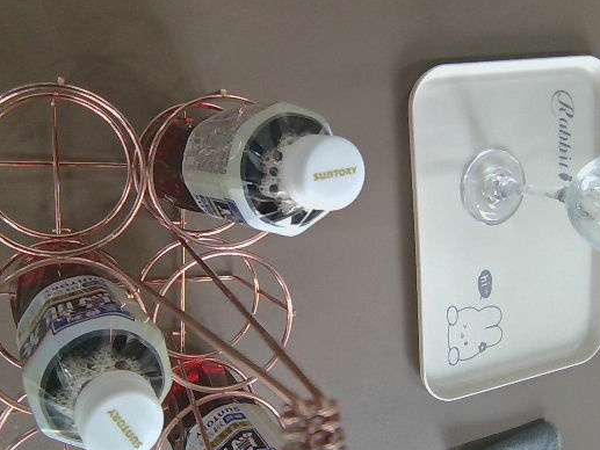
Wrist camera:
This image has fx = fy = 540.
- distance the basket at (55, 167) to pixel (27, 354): 16.4cm
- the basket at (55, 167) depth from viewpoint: 37.1cm
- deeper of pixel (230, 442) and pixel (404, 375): pixel (404, 375)
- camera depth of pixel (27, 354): 24.9cm
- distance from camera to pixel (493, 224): 51.3cm
